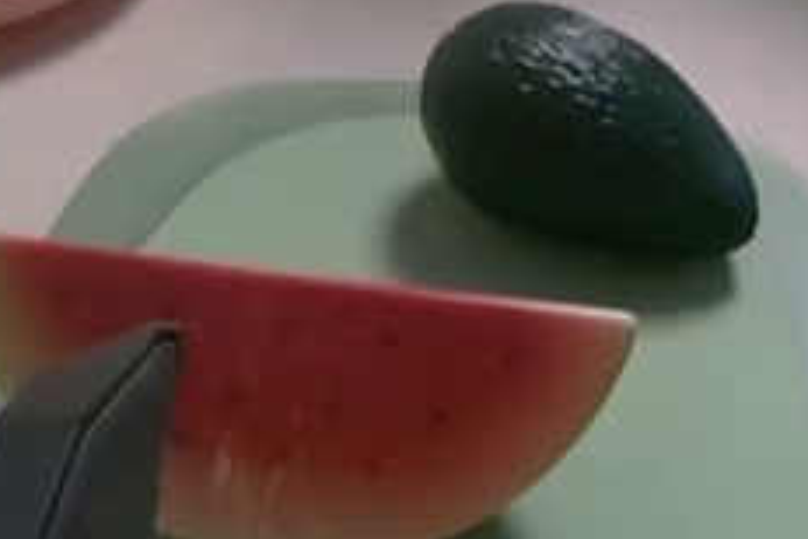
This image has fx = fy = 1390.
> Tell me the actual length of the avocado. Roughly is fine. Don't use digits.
eighty-nine millimetres
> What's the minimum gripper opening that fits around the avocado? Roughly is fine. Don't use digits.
fifty-five millimetres
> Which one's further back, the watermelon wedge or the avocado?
the avocado
